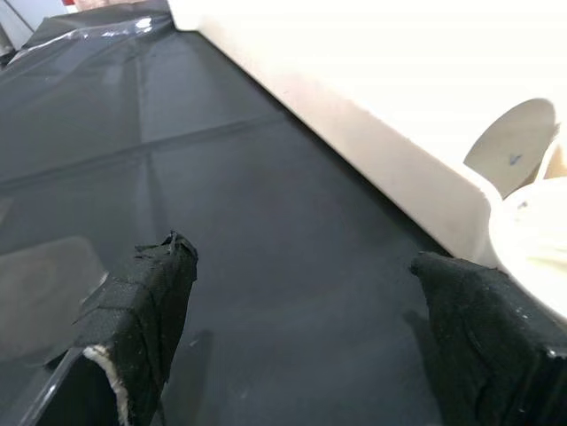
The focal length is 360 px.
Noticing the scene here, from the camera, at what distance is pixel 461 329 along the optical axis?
0.08 m

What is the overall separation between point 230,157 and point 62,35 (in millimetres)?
406

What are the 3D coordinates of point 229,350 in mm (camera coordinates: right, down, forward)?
(-18, 46, 120)

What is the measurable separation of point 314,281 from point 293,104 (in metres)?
0.12

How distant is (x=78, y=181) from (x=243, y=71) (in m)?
0.16

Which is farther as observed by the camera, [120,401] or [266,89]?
[266,89]

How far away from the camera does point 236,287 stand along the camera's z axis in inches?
5.54

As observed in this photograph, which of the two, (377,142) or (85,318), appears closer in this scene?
(85,318)

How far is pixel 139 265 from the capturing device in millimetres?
77

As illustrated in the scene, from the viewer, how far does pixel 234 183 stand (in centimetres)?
18.9

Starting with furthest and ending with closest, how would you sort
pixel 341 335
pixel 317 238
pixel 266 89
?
pixel 266 89 > pixel 317 238 > pixel 341 335

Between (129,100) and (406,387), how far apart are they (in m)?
0.28

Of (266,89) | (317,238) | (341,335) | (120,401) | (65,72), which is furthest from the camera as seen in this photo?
(65,72)

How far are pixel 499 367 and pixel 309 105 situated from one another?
0.526 feet

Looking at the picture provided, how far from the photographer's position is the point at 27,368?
11.8cm

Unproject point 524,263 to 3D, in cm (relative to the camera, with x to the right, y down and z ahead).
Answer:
(5.4, 1.1, 8.0)

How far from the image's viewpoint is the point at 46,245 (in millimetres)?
169

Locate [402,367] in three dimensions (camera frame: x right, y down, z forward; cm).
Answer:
(3.6, 4.6, 10.7)

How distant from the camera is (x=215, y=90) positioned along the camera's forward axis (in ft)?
0.91

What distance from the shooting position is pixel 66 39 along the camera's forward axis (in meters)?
0.44

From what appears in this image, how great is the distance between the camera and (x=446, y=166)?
0.380 feet

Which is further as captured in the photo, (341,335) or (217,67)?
(217,67)
